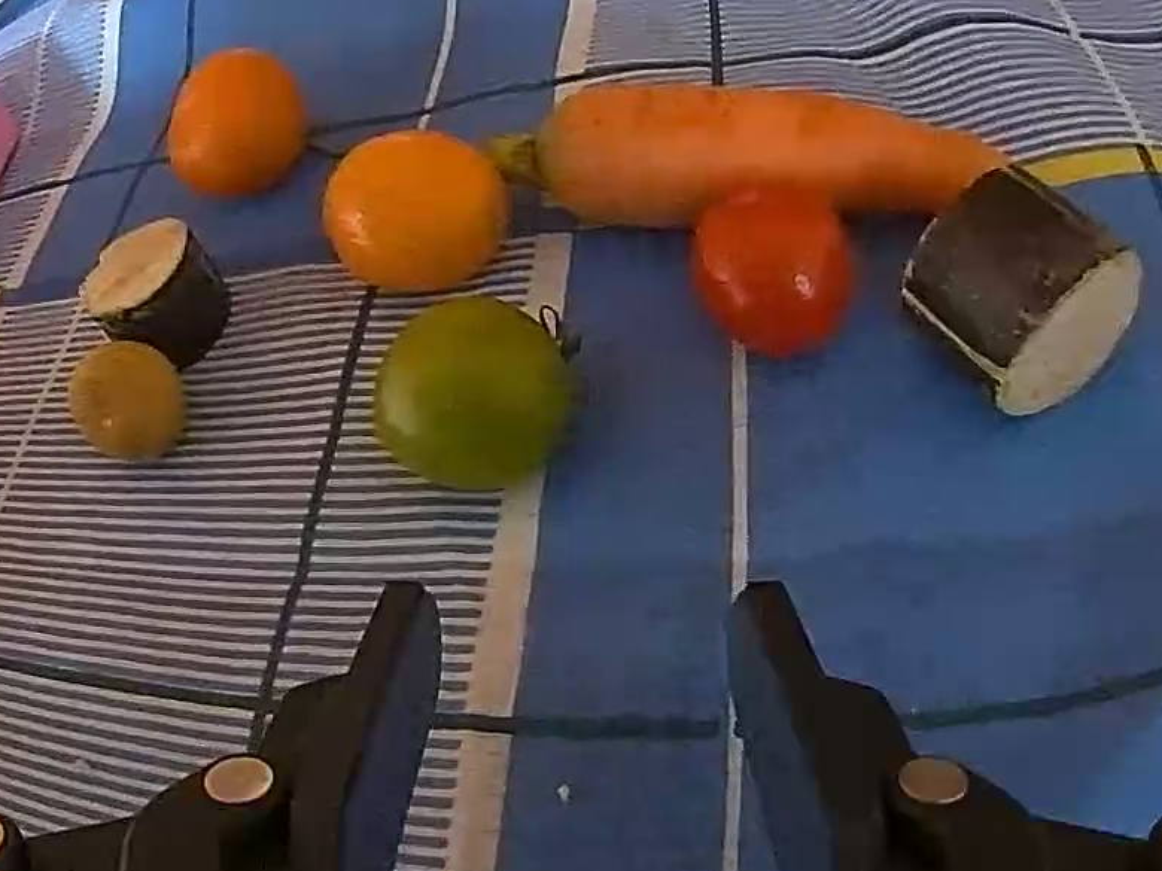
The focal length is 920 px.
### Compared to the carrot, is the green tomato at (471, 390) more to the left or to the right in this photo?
Left.

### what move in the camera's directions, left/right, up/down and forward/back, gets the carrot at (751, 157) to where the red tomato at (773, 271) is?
Right by 0.001 meters, down by 0.023 meters, back by 0.013 meters.

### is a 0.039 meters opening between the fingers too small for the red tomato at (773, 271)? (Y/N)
N.

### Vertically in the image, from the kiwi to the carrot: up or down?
Up.

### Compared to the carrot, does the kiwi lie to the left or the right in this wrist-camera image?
Left.

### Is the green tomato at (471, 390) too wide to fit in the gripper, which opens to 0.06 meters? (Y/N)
N.

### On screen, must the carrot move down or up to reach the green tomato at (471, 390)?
Down.

